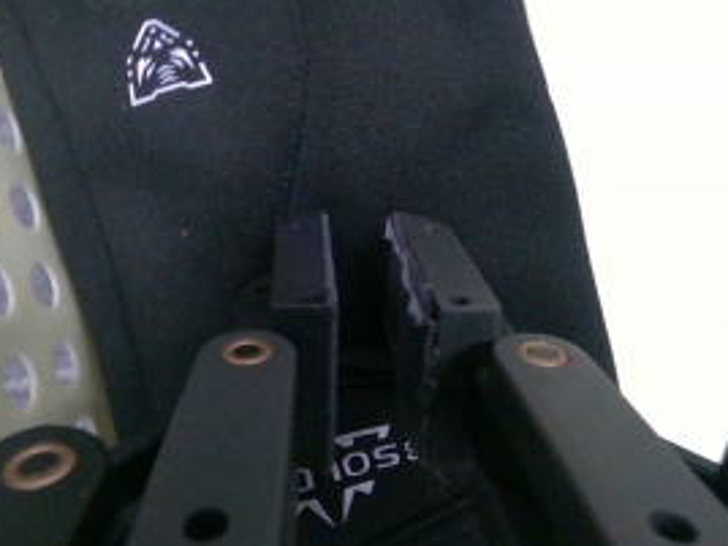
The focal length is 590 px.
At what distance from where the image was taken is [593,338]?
0.121 meters

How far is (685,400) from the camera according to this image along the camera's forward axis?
5.25 inches

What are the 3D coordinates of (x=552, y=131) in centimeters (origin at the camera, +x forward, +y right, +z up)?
(11.9, 3.7, 2.8)

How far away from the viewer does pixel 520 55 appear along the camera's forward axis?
11.6 cm

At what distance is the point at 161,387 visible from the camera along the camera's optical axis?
111 mm

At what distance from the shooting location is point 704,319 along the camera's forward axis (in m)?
0.133

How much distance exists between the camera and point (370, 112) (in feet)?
0.372

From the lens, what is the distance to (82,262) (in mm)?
106

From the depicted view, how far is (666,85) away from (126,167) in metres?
0.114

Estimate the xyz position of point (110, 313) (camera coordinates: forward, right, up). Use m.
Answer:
(0.108, -0.048, -0.008)

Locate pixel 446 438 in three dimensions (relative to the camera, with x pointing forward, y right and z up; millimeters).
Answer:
(85, 12, -24)

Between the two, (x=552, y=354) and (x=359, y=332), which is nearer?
(x=552, y=354)

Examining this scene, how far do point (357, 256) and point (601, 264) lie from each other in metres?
0.053

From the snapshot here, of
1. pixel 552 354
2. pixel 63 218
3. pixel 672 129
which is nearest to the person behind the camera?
pixel 552 354

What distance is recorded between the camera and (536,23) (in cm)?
12.3

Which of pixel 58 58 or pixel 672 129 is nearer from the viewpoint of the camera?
pixel 58 58

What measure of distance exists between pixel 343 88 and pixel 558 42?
1.91 inches

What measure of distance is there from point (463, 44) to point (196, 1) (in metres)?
0.051

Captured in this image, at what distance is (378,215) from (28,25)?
75 millimetres

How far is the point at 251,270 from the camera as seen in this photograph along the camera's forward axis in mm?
114

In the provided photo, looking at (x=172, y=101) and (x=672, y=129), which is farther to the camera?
(x=672, y=129)

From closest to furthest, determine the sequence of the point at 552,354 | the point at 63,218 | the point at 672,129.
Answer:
the point at 552,354
the point at 63,218
the point at 672,129

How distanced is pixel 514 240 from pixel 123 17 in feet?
0.283
